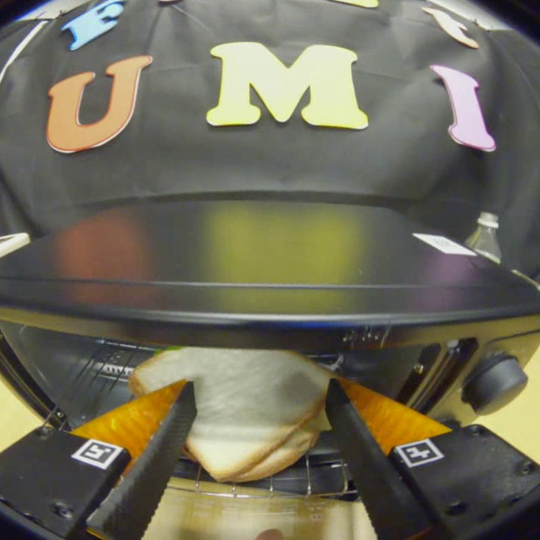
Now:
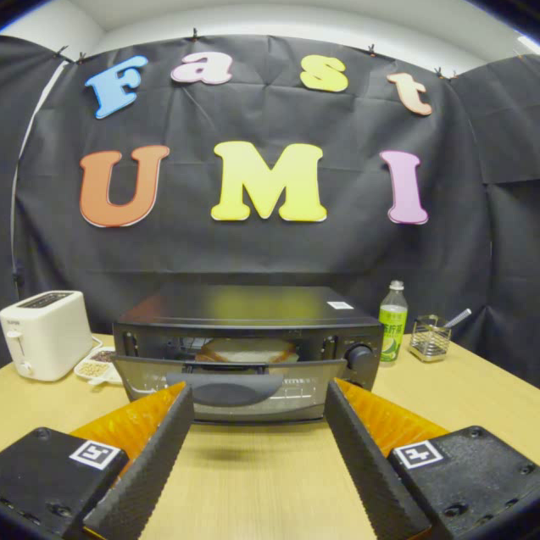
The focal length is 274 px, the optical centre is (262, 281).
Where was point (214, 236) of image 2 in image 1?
[212, 147]
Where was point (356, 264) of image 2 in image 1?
[410, 187]
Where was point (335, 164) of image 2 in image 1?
[374, 69]
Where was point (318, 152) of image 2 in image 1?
[350, 54]
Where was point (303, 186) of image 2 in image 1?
[333, 86]
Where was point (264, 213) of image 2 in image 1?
[280, 115]
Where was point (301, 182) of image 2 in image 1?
[330, 82]
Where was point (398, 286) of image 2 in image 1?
[490, 221]
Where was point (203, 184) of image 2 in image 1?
[195, 88]
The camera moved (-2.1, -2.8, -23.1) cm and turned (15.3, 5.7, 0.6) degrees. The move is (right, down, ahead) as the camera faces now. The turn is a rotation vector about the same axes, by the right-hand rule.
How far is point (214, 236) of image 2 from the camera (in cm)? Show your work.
In image 1: (212, 147)
Lens distortion: too large to triangulate
Depth by eye ~ 78.6 cm
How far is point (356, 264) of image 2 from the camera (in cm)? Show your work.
In image 1: (410, 187)
Lens distortion: too large to triangulate
Depth by eye ~ 83.0 cm
